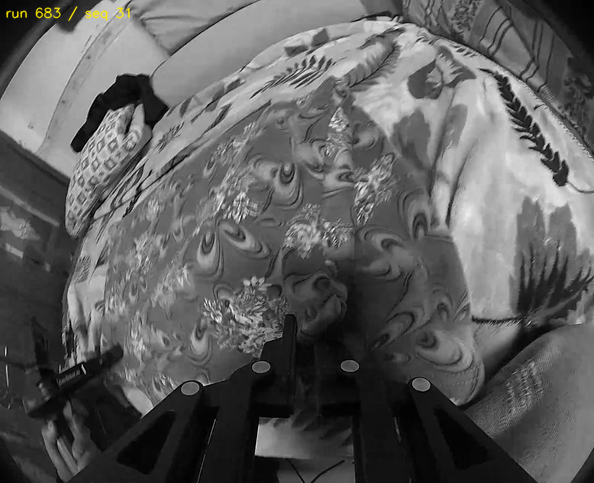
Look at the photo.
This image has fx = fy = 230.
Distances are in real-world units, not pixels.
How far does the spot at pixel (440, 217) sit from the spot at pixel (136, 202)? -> ~52.9cm
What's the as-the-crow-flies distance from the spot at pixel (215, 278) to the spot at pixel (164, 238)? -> ~10.6cm
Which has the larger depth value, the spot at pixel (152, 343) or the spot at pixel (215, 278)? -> the spot at pixel (152, 343)
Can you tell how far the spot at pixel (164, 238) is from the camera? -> ~20.6cm
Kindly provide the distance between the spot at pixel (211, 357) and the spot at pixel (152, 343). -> ~9.6cm
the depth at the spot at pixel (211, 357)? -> ~14.1cm
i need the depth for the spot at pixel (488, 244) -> ~10.5cm
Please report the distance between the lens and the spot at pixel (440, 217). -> ~11.4cm
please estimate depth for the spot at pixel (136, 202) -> ~39.3cm
